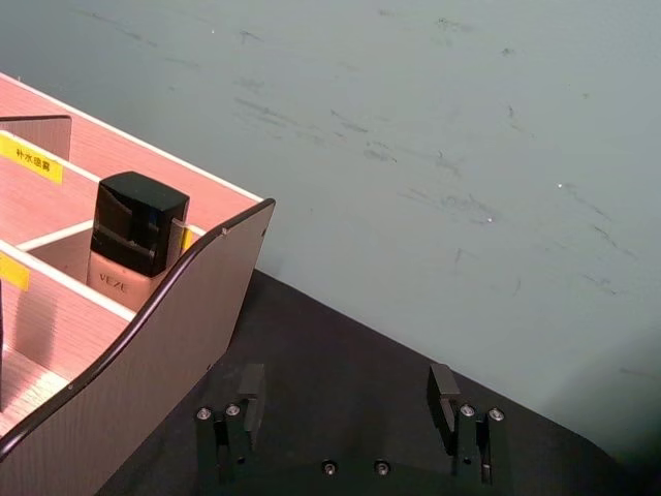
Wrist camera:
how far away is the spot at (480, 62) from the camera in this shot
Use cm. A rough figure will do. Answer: 33 centimeters.
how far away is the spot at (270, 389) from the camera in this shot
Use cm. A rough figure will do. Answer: 31 centimeters.
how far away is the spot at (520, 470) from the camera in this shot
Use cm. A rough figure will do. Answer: 33 centimeters.
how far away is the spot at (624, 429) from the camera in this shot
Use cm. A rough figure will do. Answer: 40 centimeters.
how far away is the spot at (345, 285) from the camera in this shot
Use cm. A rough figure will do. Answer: 44 centimeters.
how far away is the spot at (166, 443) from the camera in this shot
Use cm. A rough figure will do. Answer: 24 centimeters.
